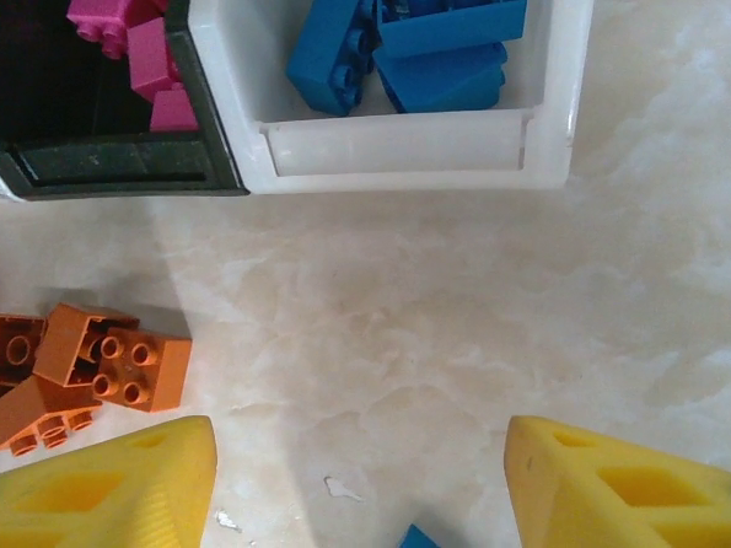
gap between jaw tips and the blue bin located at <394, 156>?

10.7 cm

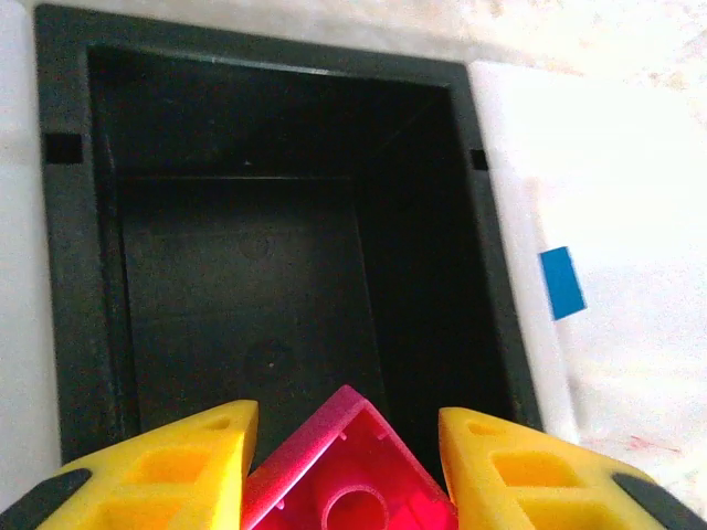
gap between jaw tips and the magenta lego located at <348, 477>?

1.3 cm

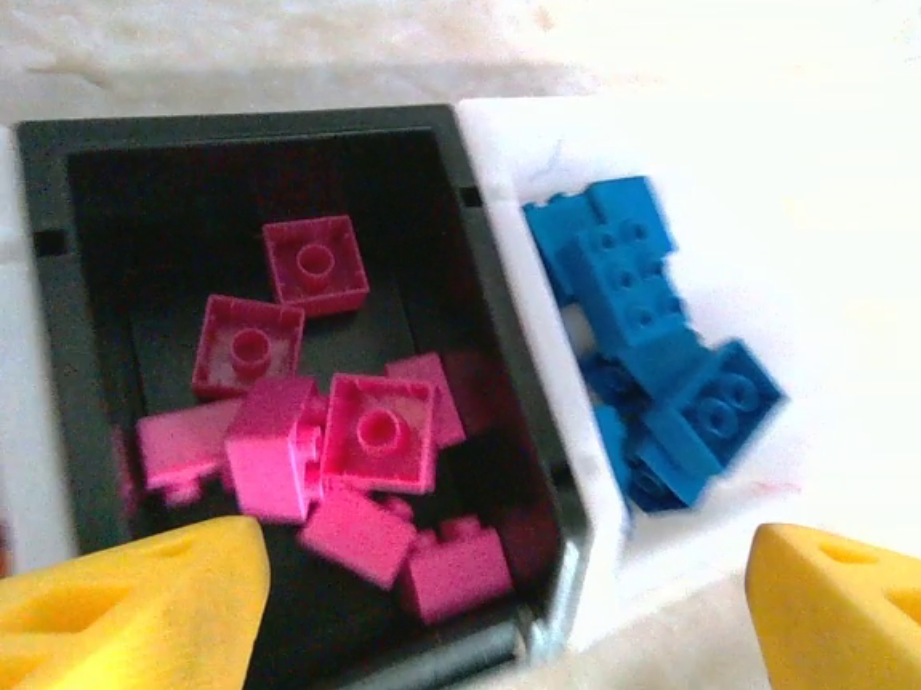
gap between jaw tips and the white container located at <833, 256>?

34.4 cm

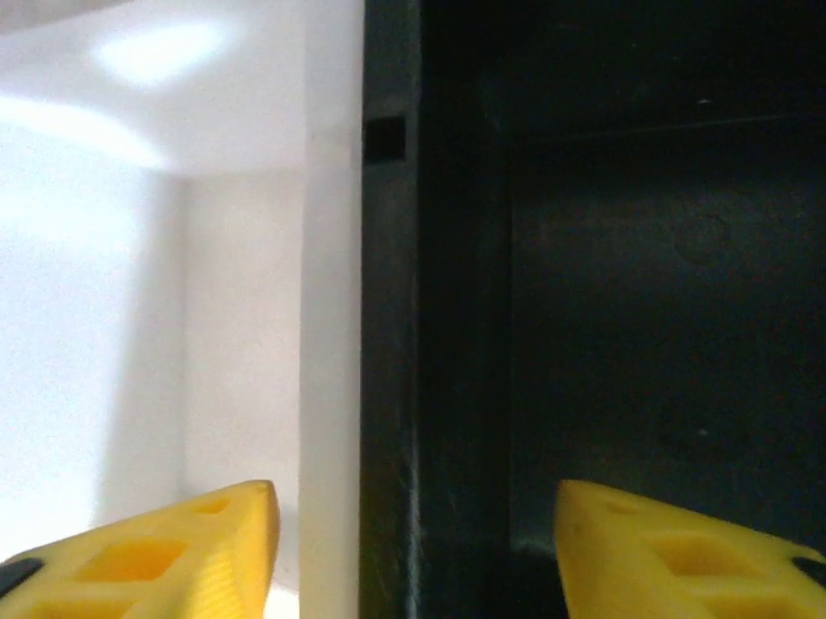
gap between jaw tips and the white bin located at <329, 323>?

3.9 cm

